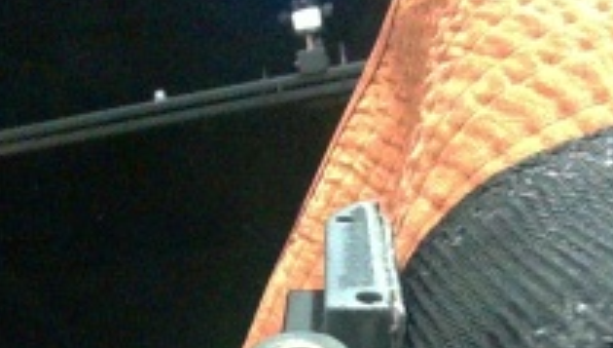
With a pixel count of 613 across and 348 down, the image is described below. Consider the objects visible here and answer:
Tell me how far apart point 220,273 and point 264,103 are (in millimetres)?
367

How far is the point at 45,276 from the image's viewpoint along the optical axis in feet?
4.03

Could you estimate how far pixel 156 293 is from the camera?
123.7cm

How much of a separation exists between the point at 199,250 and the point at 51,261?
0.28 metres

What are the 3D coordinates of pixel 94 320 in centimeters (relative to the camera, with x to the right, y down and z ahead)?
(-41.7, 28.9, 124.5)

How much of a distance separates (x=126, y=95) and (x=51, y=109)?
140mm

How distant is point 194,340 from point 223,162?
14.55 inches

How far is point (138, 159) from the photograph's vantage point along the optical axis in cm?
118.1

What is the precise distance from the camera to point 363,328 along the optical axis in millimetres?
80

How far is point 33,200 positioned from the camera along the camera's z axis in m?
1.20

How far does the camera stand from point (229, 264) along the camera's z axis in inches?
48.38

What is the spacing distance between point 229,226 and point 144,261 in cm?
17.8

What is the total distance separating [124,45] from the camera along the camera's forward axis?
117.3 cm

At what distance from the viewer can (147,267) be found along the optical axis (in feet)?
4.02

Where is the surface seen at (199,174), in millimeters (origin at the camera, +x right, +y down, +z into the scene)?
(-196, 3, 1188)

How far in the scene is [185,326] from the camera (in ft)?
4.11

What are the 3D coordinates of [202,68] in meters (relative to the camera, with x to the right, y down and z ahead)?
(-0.186, -0.187, 1.184)

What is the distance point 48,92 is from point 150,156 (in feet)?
0.71
